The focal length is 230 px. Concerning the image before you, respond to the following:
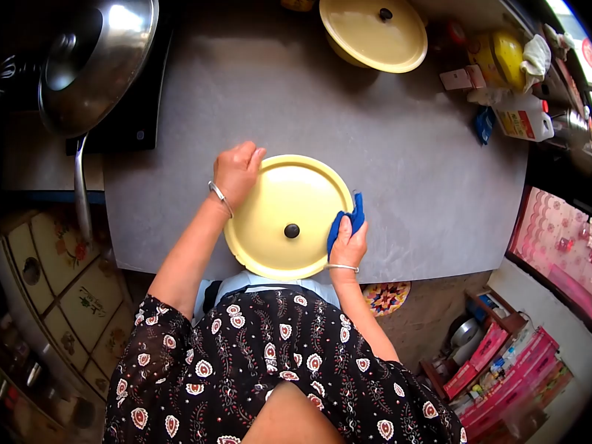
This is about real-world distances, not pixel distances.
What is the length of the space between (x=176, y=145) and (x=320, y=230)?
349 mm

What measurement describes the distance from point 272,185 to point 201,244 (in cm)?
14.7

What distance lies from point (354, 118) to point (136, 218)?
1.860 feet

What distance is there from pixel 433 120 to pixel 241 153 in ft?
1.672

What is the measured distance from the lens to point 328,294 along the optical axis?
1.480 ft

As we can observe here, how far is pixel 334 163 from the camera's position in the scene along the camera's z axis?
48.4cm

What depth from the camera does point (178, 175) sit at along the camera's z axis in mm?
445

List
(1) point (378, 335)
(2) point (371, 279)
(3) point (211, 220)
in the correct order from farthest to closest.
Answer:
(2) point (371, 279) > (1) point (378, 335) > (3) point (211, 220)

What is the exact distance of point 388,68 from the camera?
33.0 centimetres

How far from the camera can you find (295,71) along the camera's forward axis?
0.401 metres

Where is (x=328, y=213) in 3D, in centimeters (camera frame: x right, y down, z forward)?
(5.6, -1.5, 40.0)

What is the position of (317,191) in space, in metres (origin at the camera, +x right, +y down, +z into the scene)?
(0.035, -0.051, 0.384)

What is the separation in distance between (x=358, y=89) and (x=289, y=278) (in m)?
0.431

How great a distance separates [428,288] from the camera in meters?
1.746

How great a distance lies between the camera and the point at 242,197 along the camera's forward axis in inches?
13.11

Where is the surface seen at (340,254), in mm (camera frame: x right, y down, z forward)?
(76, 56, 384)

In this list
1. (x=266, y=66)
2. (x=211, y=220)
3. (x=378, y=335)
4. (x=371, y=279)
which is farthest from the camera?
(x=371, y=279)

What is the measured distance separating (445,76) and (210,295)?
790mm

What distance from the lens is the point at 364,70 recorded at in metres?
0.426

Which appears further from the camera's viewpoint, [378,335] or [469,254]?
[469,254]

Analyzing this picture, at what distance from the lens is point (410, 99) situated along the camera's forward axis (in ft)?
1.503

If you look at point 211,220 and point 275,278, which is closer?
point 211,220

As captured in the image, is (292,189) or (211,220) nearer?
(211,220)
